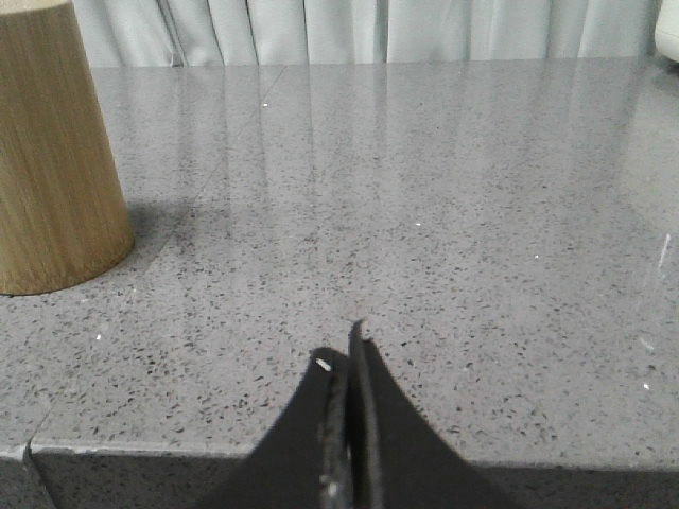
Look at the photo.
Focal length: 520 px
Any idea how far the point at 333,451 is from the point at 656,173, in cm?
They're about 37.8 cm apart.
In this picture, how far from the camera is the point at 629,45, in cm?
It's about 69.7 cm away.
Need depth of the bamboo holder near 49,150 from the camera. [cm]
The depth is 24.0 cm.
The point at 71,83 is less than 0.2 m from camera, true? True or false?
false
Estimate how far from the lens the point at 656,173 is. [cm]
Close to 37.1 cm.
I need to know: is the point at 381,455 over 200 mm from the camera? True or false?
false
